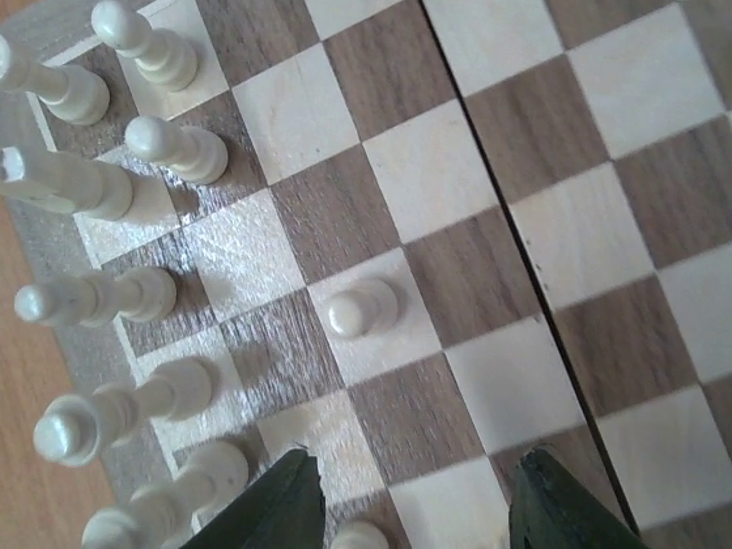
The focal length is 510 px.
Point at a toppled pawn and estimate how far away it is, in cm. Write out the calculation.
Position in the image: (190, 150)
Edges: (131, 123), (224, 169)
Span in pixels = sqrt((224 - 131)^2 + (169 - 123)^2) = 104 px
Actual span: about 2.7 cm
Distance = focal length * actual span / span in pixels = 510 * 2.7 / 104 = 13.2 cm
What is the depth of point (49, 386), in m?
0.189
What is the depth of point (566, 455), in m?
0.135
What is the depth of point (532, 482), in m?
0.077
